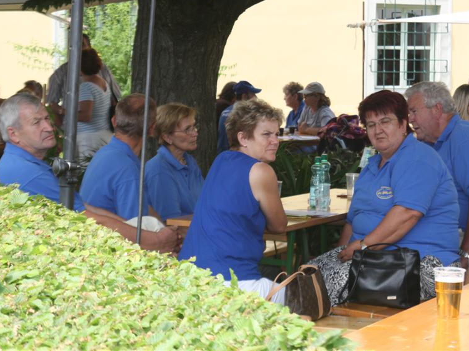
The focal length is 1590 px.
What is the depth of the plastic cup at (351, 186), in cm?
1109.5
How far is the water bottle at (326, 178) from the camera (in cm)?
1093.5
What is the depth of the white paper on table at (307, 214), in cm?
969.8
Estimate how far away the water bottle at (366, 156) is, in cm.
1171.5
